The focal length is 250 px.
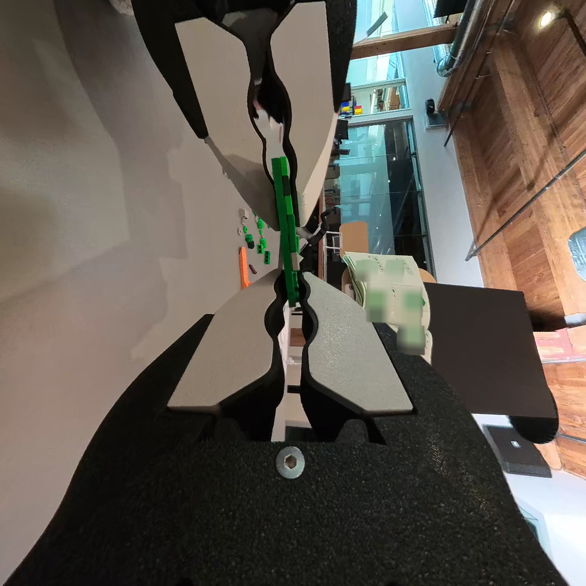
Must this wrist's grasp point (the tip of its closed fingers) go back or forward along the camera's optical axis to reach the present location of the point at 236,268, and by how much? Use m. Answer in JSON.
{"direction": "forward", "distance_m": 0.190}

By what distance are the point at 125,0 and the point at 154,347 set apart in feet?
0.75

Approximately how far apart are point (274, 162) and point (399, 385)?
9.6cm

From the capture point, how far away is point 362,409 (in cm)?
6.3

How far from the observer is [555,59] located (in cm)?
291.7

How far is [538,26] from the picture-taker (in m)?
3.12

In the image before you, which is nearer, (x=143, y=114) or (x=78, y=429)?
(x=78, y=429)

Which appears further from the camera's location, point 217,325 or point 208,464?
point 217,325

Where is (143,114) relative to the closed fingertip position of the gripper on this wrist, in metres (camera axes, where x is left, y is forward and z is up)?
(0.107, 0.033, 0.118)

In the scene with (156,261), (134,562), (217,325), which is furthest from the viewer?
(156,261)

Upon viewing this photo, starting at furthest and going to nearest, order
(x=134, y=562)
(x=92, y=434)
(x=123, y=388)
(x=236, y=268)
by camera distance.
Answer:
(x=236, y=268) > (x=123, y=388) > (x=92, y=434) > (x=134, y=562)

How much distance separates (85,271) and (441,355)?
1.995ft

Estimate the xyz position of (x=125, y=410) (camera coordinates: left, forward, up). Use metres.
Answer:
(0.042, 0.062, -0.030)

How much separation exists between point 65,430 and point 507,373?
72.2cm

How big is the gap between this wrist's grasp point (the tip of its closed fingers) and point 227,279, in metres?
0.18

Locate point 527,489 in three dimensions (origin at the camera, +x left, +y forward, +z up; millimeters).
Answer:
(-2237, 2342, -1868)

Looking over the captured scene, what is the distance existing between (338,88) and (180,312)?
0.19 meters

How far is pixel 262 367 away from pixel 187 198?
0.21 metres

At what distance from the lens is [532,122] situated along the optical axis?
301.7cm

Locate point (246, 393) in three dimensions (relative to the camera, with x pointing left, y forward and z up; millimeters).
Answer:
(12, 66, -27)

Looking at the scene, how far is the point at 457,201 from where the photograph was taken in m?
4.28

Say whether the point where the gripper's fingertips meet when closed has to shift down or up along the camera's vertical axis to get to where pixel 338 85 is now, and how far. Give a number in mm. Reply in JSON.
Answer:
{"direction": "up", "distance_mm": 85}

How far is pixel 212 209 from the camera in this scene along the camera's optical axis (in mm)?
273

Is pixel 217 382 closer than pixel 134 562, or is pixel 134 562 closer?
pixel 134 562

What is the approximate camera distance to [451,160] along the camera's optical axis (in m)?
4.53

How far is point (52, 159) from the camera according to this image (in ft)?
0.39

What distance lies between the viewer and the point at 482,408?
0.51 meters
